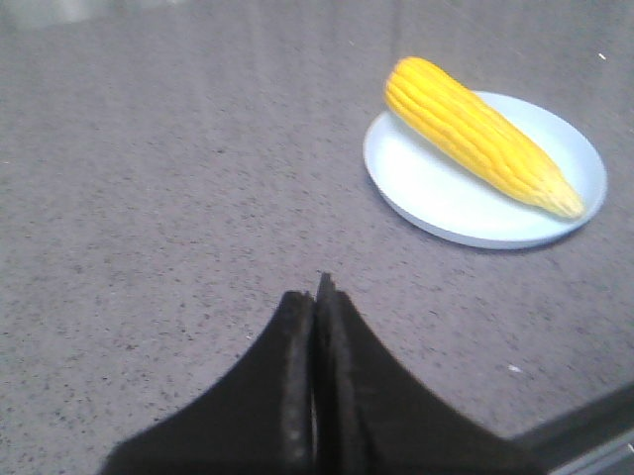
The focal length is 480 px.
**Question:** The corn — real length? Roughly is fine. Answer in a sentence.
**Answer:** From one end to the other, the corn is roughly 19 centimetres.

